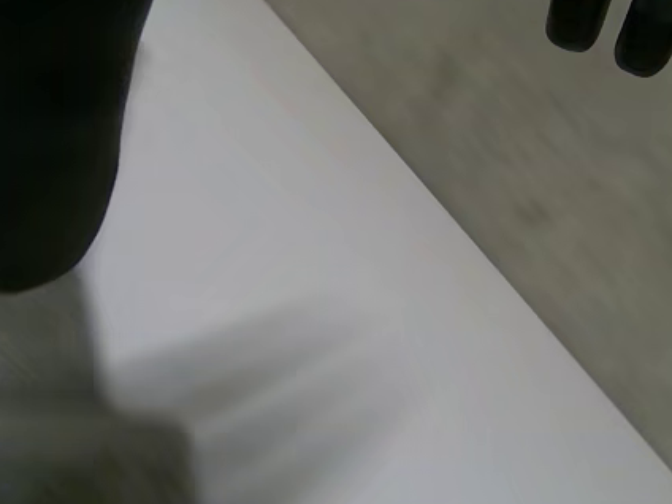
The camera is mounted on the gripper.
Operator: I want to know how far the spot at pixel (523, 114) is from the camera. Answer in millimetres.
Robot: 633 mm.
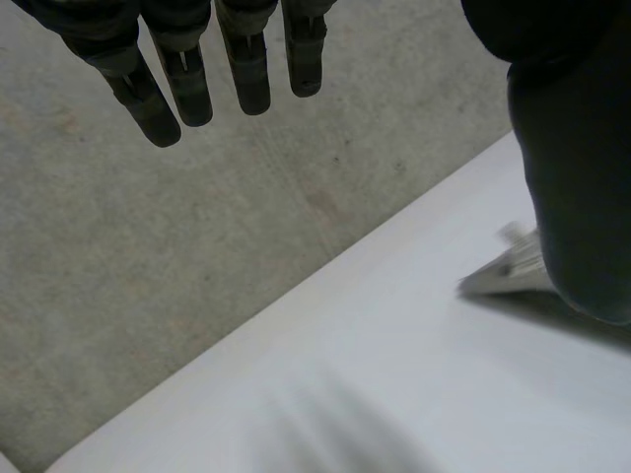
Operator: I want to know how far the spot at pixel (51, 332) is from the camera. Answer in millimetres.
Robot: 555 mm.
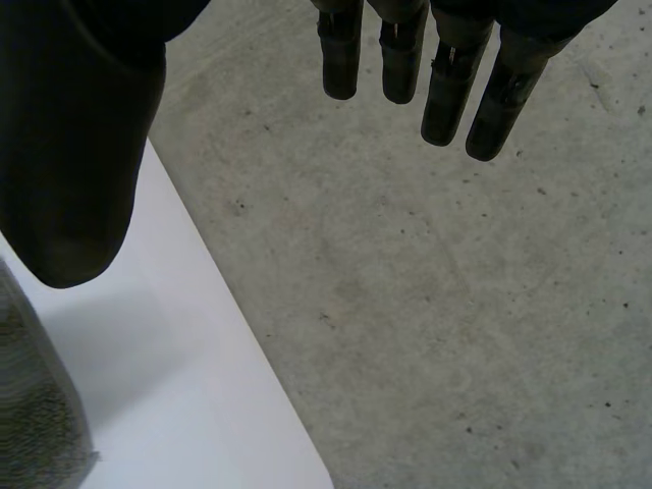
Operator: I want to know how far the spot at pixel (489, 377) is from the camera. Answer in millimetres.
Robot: 541 mm.
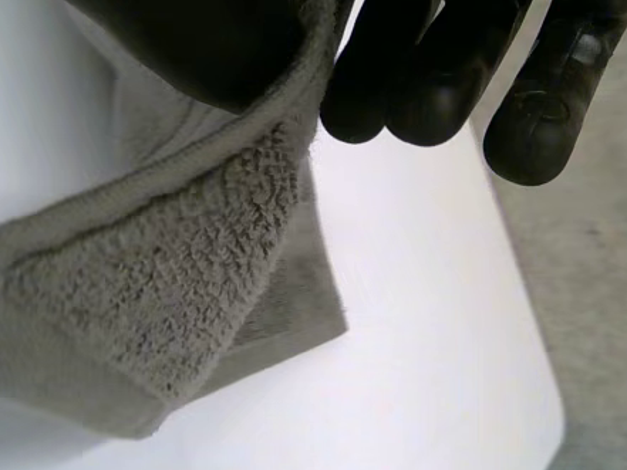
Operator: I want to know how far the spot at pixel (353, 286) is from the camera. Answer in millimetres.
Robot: 517 mm.
